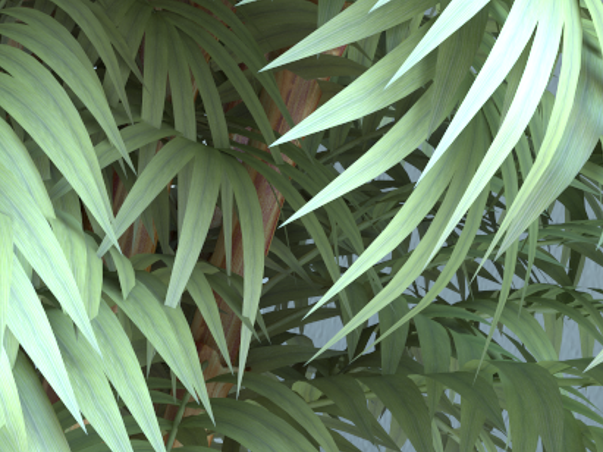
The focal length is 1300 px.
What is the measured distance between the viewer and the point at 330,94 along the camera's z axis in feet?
2.01

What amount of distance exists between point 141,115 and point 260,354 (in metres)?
0.19

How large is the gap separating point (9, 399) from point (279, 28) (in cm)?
29

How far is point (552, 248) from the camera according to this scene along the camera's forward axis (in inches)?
63.9

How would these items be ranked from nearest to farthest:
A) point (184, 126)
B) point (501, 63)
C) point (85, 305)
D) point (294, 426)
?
point (501, 63) < point (85, 305) < point (184, 126) < point (294, 426)

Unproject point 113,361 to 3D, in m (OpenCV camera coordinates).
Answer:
(-0.06, 0.04, 0.39)

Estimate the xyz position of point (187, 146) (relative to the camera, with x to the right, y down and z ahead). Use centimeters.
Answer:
(-4, -3, 48)

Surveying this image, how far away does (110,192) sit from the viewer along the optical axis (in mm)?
498

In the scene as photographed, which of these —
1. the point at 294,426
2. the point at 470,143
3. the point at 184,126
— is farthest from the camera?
the point at 294,426

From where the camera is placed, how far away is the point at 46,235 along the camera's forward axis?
376mm

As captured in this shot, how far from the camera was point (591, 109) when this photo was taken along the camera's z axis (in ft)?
1.32

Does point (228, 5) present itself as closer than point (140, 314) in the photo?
No

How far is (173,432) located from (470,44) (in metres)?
0.19

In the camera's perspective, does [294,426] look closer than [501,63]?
No

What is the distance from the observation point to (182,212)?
19.0 inches

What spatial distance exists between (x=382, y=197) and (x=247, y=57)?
171 mm

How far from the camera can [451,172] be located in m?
0.42

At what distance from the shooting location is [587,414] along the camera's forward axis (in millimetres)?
560

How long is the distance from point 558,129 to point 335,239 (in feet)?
0.56

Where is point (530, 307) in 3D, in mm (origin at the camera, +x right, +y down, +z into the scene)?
(121, 43, 694)

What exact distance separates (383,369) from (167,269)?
0.35ft

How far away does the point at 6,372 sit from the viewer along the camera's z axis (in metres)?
0.35

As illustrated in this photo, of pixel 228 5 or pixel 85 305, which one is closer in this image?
pixel 85 305
